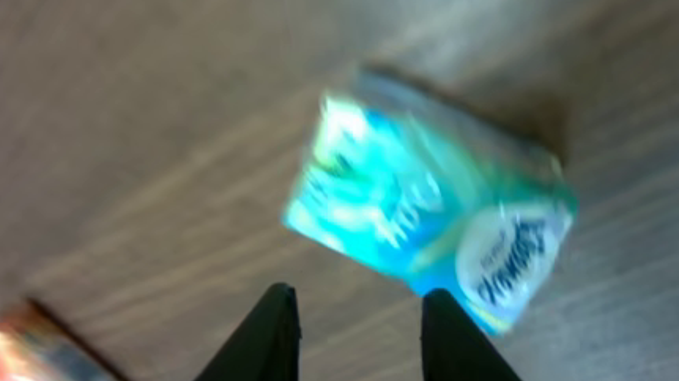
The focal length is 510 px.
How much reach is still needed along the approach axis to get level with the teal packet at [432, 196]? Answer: 1.6 inches
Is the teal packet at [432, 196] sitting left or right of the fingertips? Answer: right
